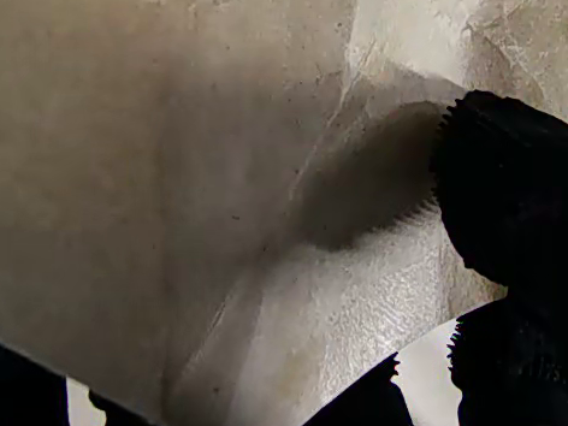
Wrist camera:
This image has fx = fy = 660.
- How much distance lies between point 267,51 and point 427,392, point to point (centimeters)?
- 51.4 cm
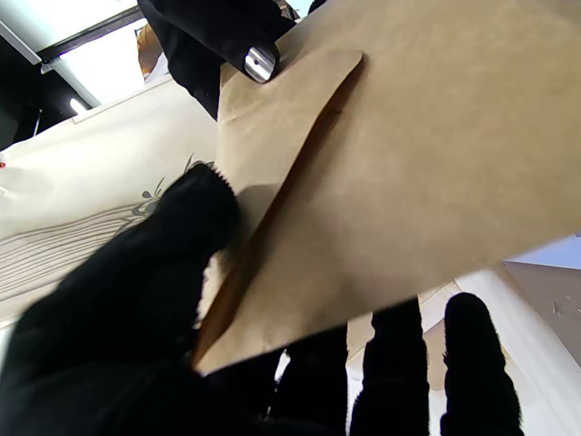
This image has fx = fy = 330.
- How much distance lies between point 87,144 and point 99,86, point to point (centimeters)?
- 285.2 cm
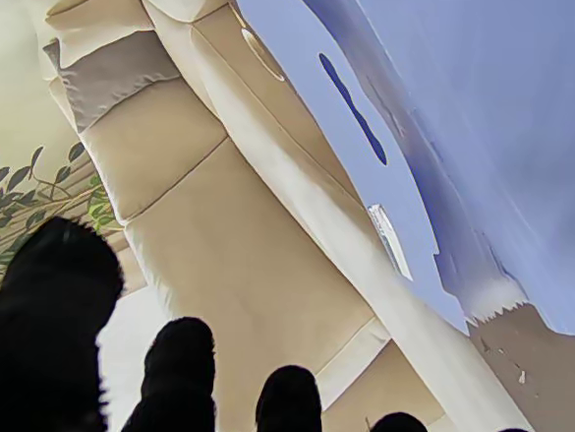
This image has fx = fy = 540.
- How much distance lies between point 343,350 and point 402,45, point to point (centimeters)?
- 38.9 cm
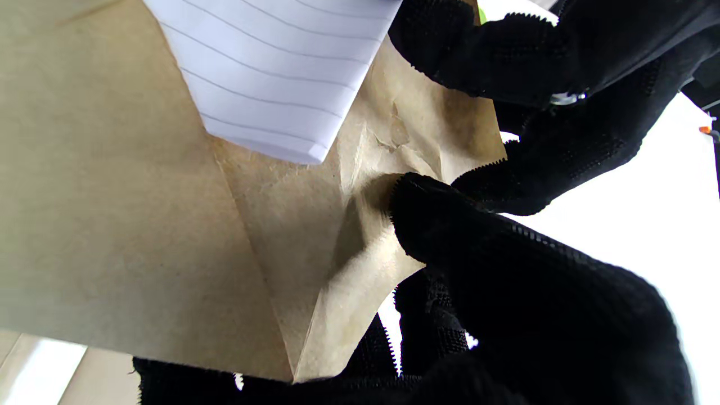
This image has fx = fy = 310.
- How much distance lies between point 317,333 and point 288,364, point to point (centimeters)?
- 1.0 cm
